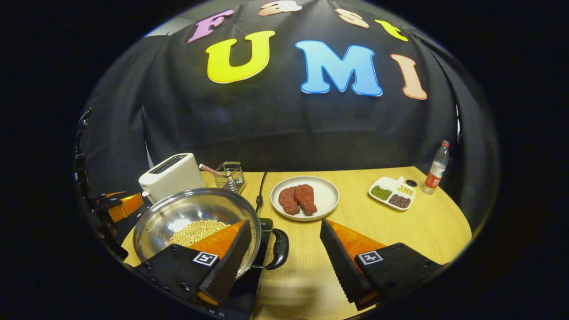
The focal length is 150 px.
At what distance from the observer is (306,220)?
326 mm

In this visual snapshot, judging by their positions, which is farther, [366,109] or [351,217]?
[366,109]

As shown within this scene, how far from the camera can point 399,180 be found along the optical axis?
1.348ft

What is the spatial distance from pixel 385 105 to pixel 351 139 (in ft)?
0.80

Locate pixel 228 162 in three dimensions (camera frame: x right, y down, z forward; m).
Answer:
(-0.206, -0.002, 0.483)

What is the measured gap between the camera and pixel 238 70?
0.45 meters

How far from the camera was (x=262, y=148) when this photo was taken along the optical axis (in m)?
0.60

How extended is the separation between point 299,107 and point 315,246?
515 mm

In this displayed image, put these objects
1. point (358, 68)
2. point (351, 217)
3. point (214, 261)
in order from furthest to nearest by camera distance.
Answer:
point (358, 68), point (351, 217), point (214, 261)

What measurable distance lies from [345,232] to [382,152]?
59.3 cm

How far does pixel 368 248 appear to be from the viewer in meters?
0.07

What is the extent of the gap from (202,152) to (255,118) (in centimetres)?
33.2

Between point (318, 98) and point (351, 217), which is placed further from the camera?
point (318, 98)

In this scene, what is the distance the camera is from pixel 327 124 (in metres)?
0.53

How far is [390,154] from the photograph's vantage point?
54.1cm

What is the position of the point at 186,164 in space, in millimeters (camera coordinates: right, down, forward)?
(-310, 5, 365)

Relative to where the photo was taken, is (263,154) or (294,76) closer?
(294,76)

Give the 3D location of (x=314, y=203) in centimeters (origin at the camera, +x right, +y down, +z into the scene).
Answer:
(7.8, 12.7, 38.2)

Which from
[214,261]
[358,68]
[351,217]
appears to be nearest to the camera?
[214,261]

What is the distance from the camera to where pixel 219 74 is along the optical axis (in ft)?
1.47

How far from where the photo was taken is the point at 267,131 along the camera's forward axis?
22.21 inches

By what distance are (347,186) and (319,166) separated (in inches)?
7.06

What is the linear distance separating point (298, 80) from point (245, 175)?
18.99 inches
